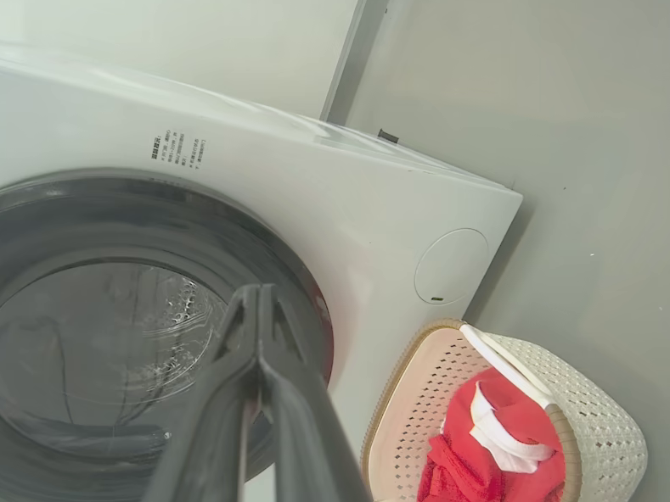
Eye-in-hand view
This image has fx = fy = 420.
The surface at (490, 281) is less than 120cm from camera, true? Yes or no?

Yes

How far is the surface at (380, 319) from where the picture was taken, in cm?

The surface at (380, 319) sits about 56.0cm away.

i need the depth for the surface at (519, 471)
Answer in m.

It's 0.427m away.

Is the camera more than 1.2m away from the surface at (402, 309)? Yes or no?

No

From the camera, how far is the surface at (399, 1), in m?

Maybe 1.020m.

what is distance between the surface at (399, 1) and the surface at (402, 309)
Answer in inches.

Estimated: 31.2in.

